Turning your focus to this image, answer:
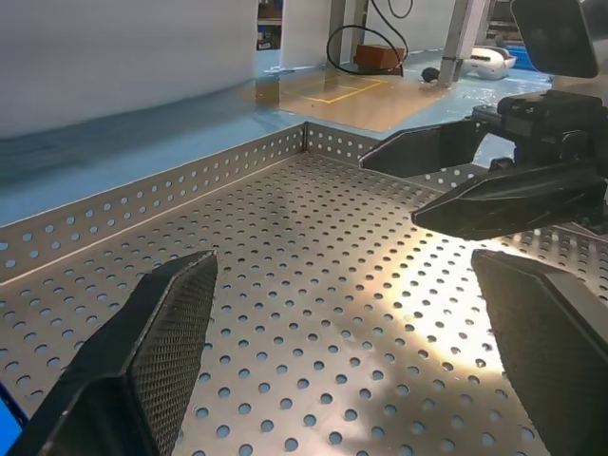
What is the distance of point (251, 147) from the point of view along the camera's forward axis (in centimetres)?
40.2

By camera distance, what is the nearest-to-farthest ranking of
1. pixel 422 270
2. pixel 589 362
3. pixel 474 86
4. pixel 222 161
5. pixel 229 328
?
1. pixel 589 362
2. pixel 229 328
3. pixel 422 270
4. pixel 222 161
5. pixel 474 86

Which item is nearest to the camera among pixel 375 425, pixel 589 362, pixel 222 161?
pixel 589 362

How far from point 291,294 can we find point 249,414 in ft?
0.292

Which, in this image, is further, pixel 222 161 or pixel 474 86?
pixel 474 86

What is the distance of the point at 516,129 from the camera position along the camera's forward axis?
0.190 m

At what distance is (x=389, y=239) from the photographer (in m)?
0.317

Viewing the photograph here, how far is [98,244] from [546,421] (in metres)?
0.310

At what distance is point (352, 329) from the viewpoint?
0.235 meters

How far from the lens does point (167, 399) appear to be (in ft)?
0.230

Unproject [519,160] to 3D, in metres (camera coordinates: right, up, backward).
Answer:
(0.111, 0.035, -0.192)

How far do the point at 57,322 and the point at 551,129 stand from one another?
0.966 ft

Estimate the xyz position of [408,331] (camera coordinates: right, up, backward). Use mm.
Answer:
(67, -66, -238)

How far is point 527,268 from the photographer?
81 mm

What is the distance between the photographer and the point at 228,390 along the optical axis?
0.197 m

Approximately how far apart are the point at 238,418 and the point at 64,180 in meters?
0.335

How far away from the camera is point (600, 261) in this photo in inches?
11.78

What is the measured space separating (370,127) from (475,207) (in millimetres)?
425

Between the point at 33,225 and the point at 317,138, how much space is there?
0.308 meters

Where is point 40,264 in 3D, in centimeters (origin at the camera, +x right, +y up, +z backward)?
(-19.2, -2.7, -27.1)

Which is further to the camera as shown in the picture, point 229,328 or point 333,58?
point 333,58

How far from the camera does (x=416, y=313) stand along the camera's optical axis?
0.250 metres

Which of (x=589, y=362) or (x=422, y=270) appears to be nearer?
(x=589, y=362)
